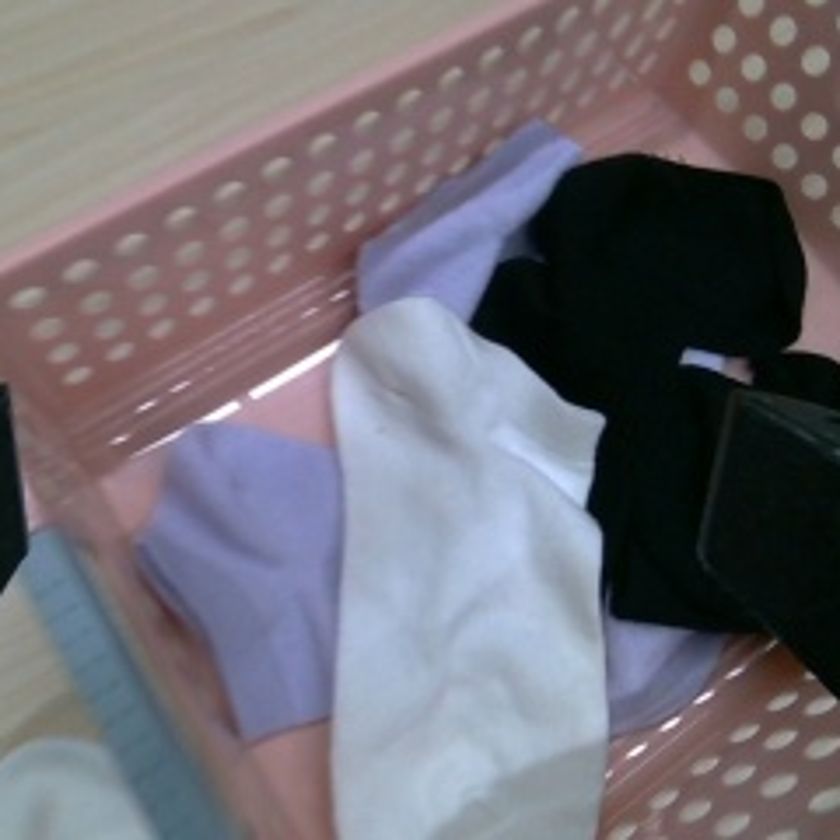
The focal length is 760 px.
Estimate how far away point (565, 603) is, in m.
0.222
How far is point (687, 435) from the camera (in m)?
0.237
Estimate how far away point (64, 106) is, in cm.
30.1
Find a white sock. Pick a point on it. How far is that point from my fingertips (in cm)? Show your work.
Where the fingertips would meet: pixel (379, 433), depth ≈ 11.2 cm
White sock: pixel (463, 579), depth ≈ 22.7 cm
Ahead = object depth − fingertip depth = 22.7 − 11.2 = 11.5 cm
Right of the fingertips ≈ 3.5 cm
Down from the fingertips ≈ 4.5 cm
Straight-line distance = √(ahead² + right² + down²) = √(11.5² + 3.5² + 4.5²) = 12.8 cm
